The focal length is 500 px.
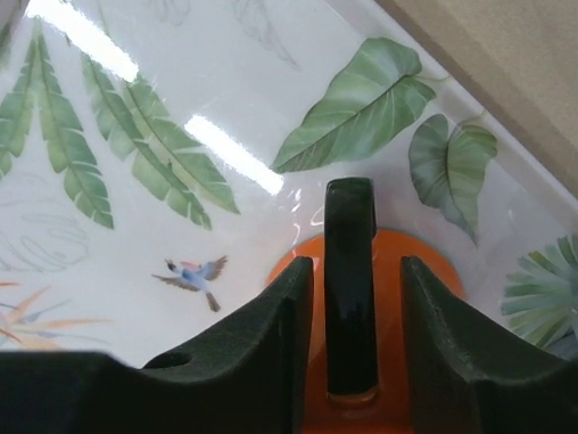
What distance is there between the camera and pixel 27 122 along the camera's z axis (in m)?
0.188

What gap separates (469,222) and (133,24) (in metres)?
0.135

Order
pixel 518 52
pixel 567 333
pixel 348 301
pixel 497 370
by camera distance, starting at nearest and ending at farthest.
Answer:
pixel 497 370
pixel 348 301
pixel 518 52
pixel 567 333

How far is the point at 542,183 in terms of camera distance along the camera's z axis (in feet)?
0.563

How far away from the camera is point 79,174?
0.644 feet

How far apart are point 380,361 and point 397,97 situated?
0.284 feet

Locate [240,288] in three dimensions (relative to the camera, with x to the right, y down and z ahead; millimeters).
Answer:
(-20, 30, 215)

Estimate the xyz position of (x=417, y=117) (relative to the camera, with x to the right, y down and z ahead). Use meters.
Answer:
(0.044, -0.034, 0.166)

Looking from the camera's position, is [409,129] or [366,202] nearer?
[366,202]

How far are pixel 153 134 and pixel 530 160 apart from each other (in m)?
0.135

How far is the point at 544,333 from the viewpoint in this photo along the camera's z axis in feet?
0.682

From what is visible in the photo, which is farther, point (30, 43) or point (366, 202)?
point (30, 43)

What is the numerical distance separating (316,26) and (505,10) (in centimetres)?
6.0

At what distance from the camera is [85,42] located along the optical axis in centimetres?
16.9

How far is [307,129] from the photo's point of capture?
17.3 cm

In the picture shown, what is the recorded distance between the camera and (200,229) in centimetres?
20.2

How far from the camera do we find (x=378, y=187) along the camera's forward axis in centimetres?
18.1

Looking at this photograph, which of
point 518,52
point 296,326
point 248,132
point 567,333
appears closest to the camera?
point 296,326

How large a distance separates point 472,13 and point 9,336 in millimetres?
245

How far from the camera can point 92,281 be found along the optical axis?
0.738 feet

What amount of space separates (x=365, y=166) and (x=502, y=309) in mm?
90

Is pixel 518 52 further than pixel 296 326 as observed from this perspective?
Yes

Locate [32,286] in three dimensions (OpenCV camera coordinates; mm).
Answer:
(-110, 30, 232)
